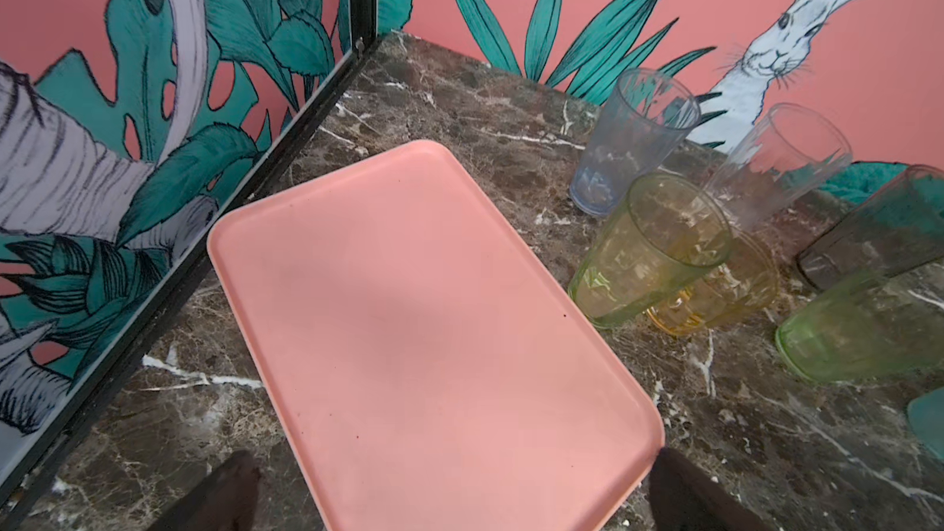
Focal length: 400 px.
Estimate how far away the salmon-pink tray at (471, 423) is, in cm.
35.2
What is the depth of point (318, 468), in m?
0.298
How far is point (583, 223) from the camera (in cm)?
47.1
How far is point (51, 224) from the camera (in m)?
0.271
